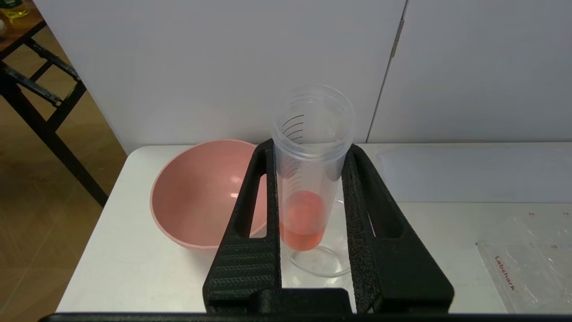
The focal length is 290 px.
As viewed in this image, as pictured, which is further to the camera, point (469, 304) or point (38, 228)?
point (38, 228)

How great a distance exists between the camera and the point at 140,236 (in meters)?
0.370

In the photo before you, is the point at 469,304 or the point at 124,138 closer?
the point at 469,304

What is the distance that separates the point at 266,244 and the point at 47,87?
7.460 feet

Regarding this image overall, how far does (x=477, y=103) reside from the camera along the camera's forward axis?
418mm

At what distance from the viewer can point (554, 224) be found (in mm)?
371

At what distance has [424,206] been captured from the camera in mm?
395

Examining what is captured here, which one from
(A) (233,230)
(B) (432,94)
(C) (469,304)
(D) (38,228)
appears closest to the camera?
(A) (233,230)

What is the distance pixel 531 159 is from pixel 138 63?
587 millimetres

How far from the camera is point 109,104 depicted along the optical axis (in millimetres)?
413

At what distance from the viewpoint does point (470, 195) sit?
1.320ft

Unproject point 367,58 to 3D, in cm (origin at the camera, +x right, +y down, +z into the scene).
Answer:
(10.8, -12.8, 36.7)

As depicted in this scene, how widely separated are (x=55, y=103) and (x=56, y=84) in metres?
1.158

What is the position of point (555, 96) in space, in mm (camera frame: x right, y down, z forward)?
(391, -90, 410)

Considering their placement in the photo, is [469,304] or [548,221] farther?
[548,221]

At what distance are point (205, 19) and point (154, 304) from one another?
0.326 m

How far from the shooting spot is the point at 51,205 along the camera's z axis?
127.7 cm

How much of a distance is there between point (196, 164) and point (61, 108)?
33.06 inches

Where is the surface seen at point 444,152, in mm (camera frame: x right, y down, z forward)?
(256, -10, 455)

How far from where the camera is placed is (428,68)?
377 mm

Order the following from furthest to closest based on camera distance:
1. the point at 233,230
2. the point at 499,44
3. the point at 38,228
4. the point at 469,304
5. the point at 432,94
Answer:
the point at 38,228 → the point at 432,94 → the point at 499,44 → the point at 469,304 → the point at 233,230

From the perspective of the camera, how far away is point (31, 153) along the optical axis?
1.483m

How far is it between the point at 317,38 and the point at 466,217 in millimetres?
304
